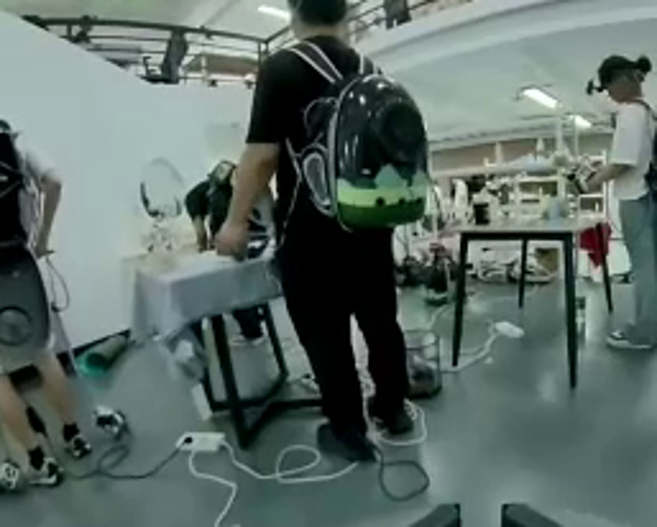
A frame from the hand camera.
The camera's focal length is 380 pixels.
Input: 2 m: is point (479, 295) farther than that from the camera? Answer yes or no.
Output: Yes
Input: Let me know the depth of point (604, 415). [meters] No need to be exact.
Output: The camera is 1.7 m from point (604, 415).
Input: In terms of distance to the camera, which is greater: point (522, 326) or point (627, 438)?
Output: Point (522, 326) is the more distant one.
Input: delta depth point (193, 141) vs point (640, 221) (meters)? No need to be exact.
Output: I'd say 4.9 m.
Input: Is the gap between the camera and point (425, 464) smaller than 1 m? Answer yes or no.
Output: No
